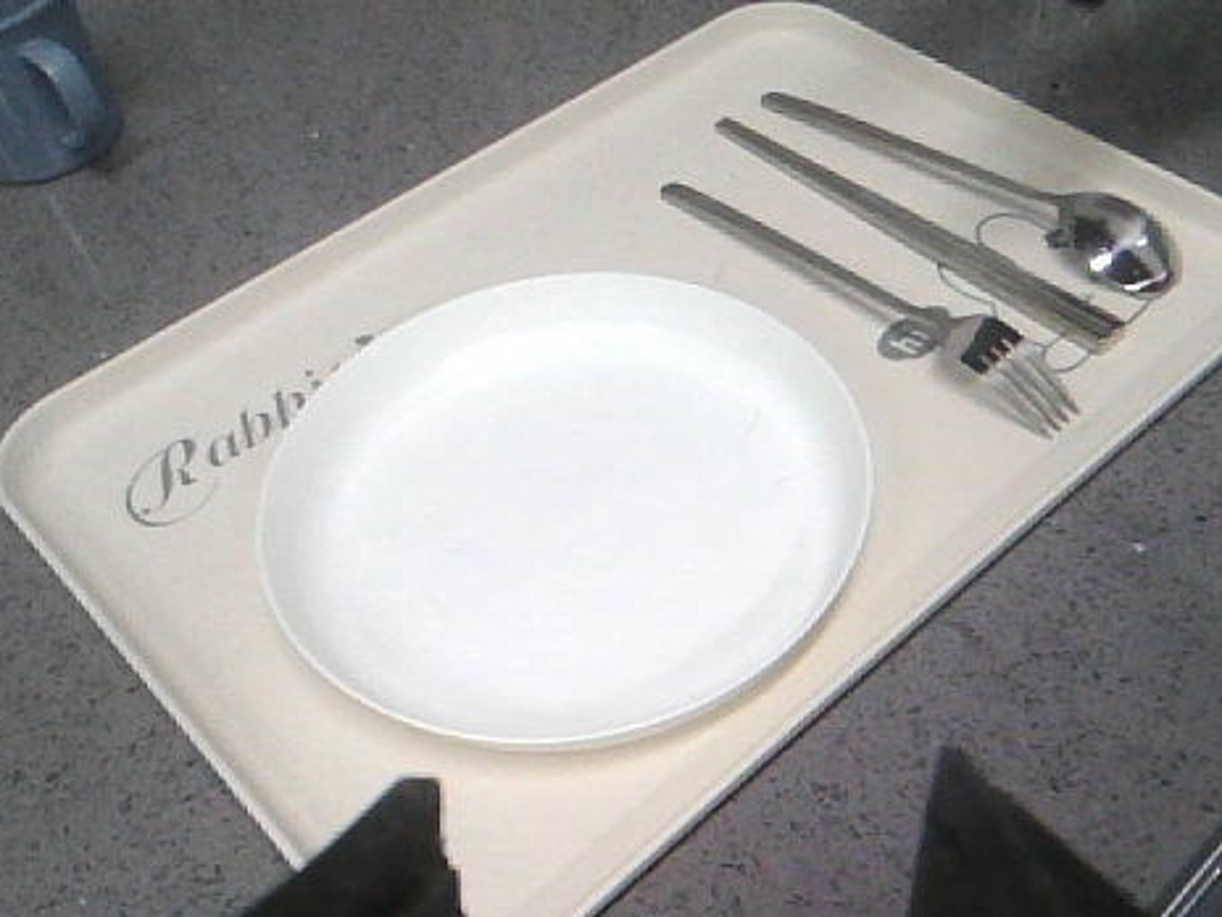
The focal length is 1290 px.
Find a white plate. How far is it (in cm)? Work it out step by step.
Location: (572, 501)
Opposite edges: (259, 521), (869, 499)
Size in the image = sqrt((869 - 259)^2 + (521 - 499)^2) = 610 px
Physical size ≈ 18.2 cm
Depth = focal length * physical size / size in the image = 1290 * 18.2 / 610 = 38.5 cm
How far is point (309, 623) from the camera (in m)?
0.37
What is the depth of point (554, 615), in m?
0.38
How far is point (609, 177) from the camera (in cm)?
50.6
